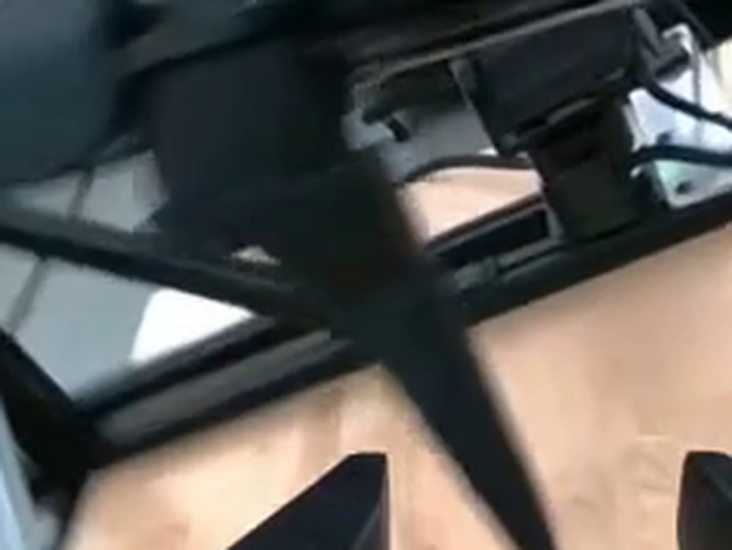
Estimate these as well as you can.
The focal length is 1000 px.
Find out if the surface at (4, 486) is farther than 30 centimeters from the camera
yes
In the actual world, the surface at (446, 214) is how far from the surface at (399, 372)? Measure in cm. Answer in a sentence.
The surface at (399, 372) lies at a distance from the surface at (446, 214) of about 52.0 centimeters.
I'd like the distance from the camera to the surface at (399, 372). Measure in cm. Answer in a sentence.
From the lens, the surface at (399, 372) is about 13.4 centimeters away.
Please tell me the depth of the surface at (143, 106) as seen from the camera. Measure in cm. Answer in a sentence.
Along the camera's viewing axis, the surface at (143, 106) is 11.7 centimeters out.
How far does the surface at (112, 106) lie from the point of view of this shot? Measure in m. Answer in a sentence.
Seen from the camera, the surface at (112, 106) lies at a depth of 0.113 meters.
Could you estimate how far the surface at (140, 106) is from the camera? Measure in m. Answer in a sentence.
The z-distance from the camera to the surface at (140, 106) is 0.116 meters.
